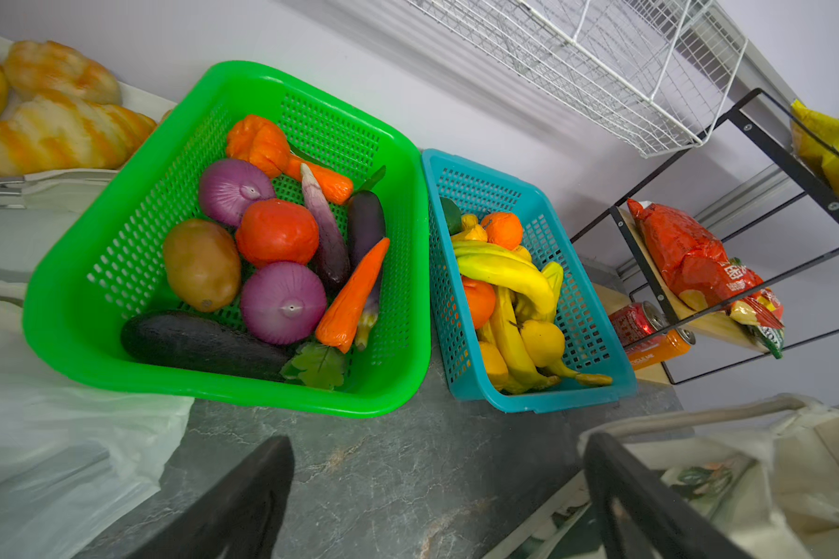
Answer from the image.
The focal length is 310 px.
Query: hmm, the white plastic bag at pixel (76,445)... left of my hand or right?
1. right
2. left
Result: 2.
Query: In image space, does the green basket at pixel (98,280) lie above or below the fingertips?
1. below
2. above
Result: 2.
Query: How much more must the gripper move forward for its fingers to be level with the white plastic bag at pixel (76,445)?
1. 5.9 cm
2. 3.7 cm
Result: 1.
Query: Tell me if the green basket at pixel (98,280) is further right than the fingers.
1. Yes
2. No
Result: 2.
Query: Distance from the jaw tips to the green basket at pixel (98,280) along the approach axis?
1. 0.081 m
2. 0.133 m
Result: 2.
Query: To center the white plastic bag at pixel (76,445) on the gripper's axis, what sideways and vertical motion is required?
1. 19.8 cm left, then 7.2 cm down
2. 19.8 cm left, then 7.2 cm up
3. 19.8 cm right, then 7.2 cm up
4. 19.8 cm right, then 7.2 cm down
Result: 1.
